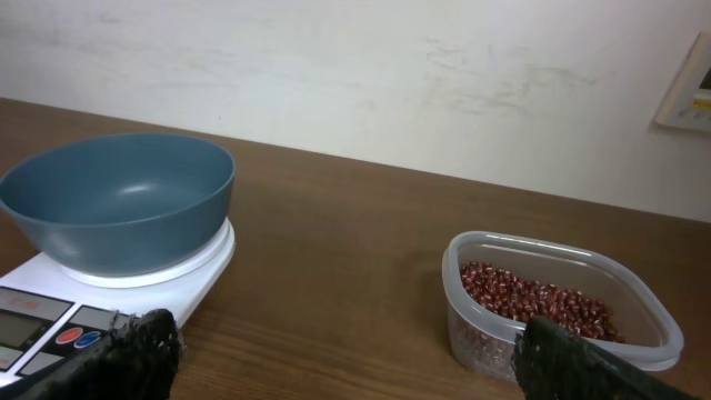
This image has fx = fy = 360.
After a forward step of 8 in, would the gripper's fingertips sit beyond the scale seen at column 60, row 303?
Yes.
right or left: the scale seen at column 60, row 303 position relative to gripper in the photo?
Left.
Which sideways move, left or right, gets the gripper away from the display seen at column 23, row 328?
Right.
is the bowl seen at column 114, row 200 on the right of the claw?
No.
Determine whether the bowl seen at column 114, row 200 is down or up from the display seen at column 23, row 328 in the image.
Up.
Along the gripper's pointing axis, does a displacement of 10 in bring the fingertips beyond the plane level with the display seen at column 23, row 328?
Yes.
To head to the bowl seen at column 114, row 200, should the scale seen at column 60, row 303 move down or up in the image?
Up.
